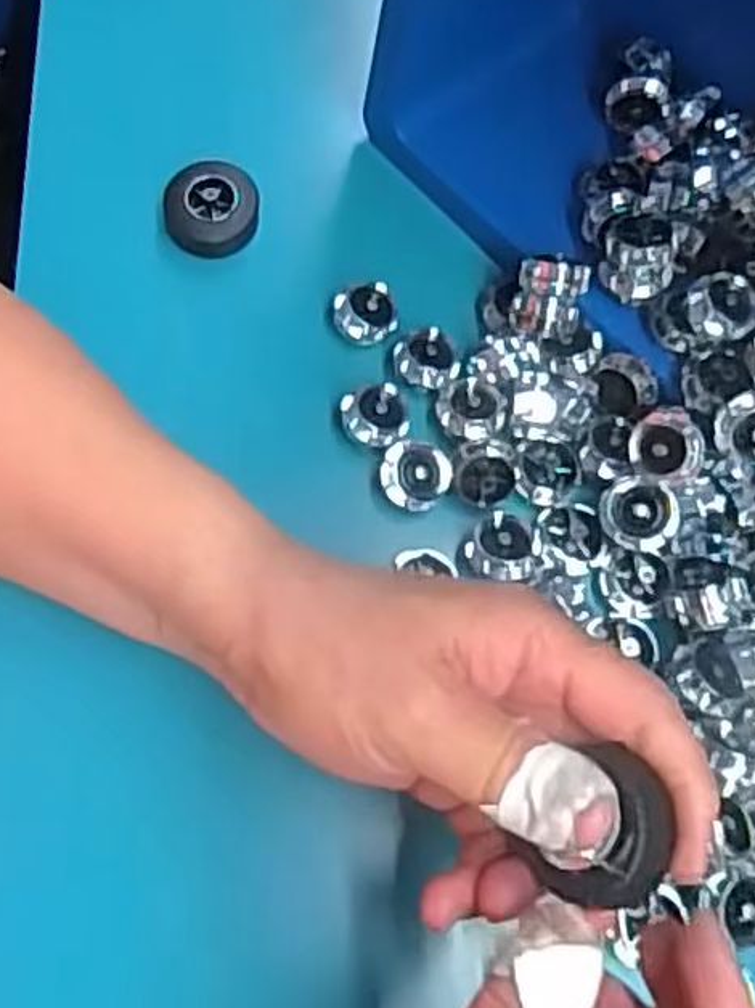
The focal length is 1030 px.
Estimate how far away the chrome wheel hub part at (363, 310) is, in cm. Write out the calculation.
Edge pixels: (328, 314), (397, 314)
True size: about 2.6 cm
Size in the image = 397 - 328 = 69 px
Depth = focal length * true size / size in the image = 1030 * 2.6 / 69 = 38.8 cm
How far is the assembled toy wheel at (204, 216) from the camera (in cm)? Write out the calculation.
Edge pixels: (210, 159), (210, 260)
True size: about 4.1 cm
Size in the image = 260 - 159 = 101 px
Depth = focal length * true size / size in the image = 1030 * 4.1 / 101 = 41.8 cm
